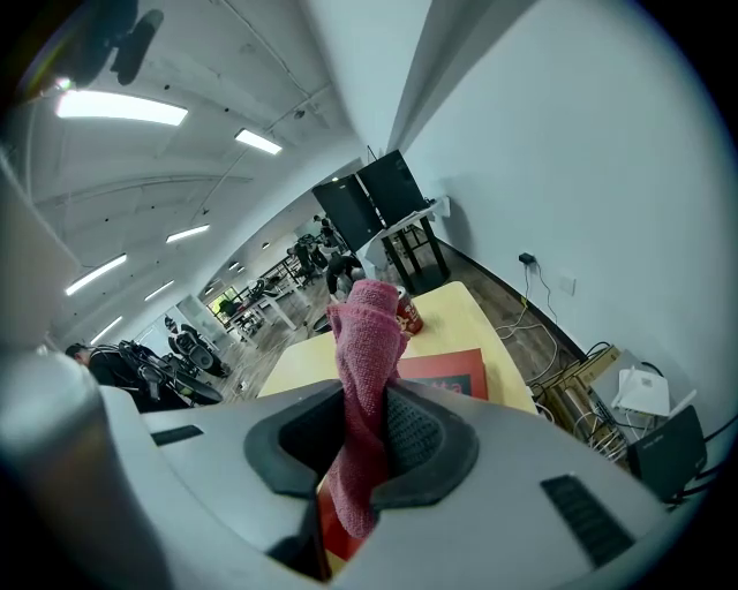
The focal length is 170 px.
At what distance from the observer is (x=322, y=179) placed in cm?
386.9

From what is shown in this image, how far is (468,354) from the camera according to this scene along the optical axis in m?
0.191

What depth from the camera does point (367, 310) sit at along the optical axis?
0.098m

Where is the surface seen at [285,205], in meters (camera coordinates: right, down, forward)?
(-2.104, -2.175, 4.062)

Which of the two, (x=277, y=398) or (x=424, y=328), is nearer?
(x=277, y=398)

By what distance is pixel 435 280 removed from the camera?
1.757m

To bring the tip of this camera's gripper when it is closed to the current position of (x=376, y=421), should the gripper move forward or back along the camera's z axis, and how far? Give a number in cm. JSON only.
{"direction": "back", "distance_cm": 2.6}

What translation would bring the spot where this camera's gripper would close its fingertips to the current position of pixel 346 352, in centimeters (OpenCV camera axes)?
(-0.4, -1.7, -1.2)

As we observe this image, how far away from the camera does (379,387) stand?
0.087 m

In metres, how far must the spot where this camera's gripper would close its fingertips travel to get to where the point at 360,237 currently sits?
1.085

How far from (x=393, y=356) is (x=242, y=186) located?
17.888 ft

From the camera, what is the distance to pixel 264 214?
13.425 feet

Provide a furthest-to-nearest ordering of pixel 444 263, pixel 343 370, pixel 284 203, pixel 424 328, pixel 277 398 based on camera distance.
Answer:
1. pixel 284 203
2. pixel 444 263
3. pixel 424 328
4. pixel 343 370
5. pixel 277 398

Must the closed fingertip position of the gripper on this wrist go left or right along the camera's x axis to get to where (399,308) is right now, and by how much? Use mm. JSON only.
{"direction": "right", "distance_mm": 65}

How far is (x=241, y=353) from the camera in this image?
3.201 metres

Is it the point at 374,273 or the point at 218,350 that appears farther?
the point at 218,350

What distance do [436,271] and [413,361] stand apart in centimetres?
183.3

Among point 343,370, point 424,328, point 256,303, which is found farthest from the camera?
point 256,303

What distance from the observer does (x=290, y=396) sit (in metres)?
0.072

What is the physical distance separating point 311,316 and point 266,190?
3551mm

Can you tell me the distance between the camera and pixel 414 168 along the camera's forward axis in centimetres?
179.6

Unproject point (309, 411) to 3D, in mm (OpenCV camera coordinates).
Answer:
(-24, 53, 63)

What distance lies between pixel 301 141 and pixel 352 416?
5048 mm

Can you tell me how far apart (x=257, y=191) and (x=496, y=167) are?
503.1 cm

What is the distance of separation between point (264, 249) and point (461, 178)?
5.312m

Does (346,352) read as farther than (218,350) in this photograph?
No

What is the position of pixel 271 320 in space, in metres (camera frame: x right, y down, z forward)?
(-2.250, 0.768, 3.818)
